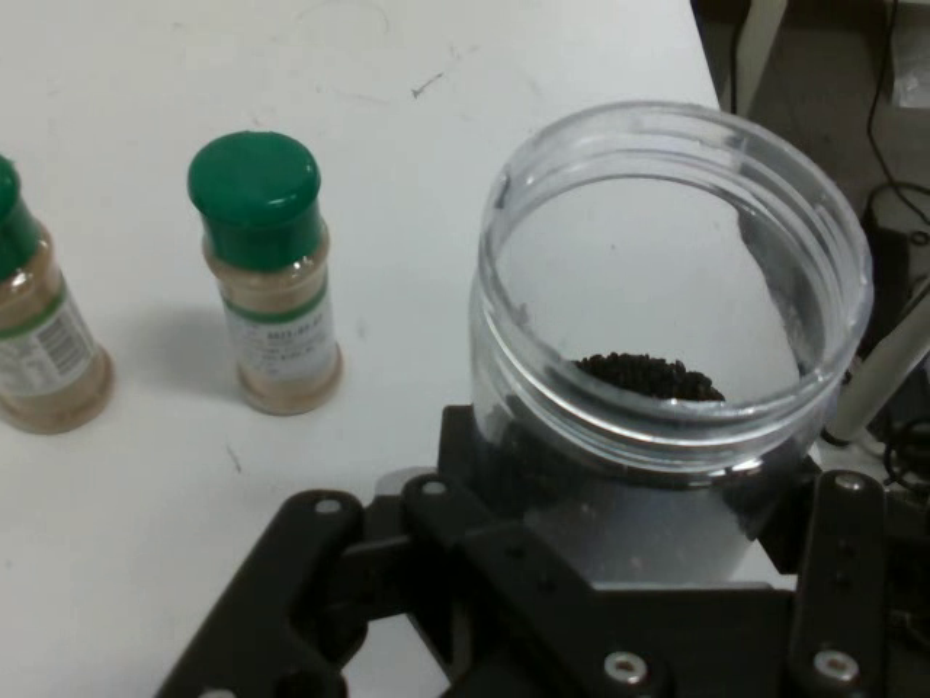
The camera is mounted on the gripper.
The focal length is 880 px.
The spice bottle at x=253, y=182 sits 24.2 cm from the camera.
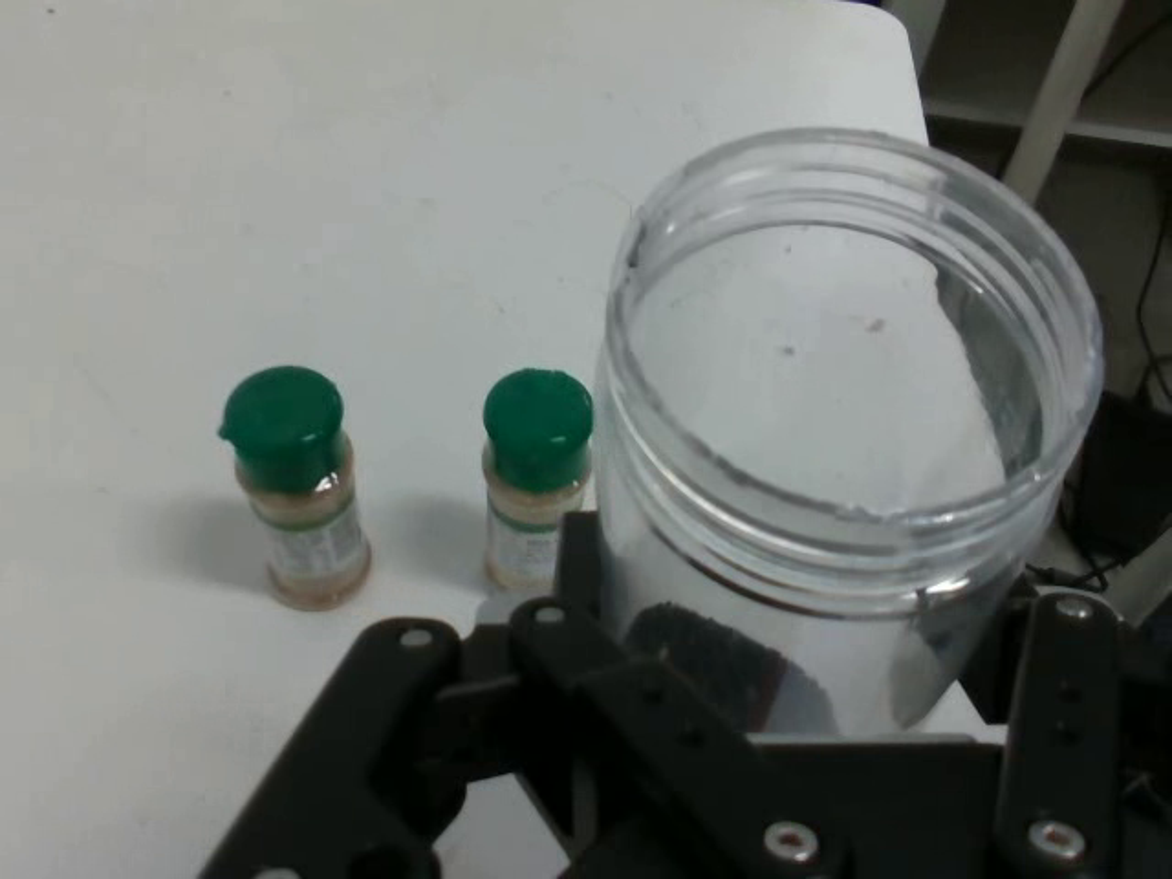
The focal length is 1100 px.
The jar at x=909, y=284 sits 17.0 cm from the camera.
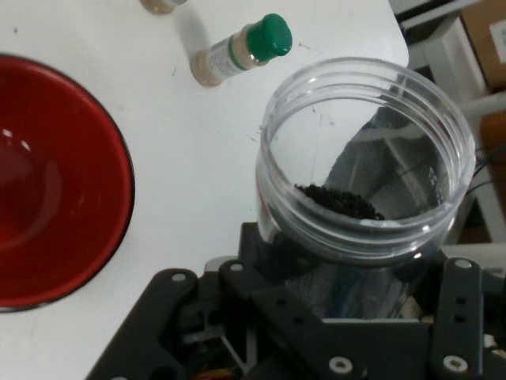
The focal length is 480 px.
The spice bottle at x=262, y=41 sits 40.6 cm from the camera.
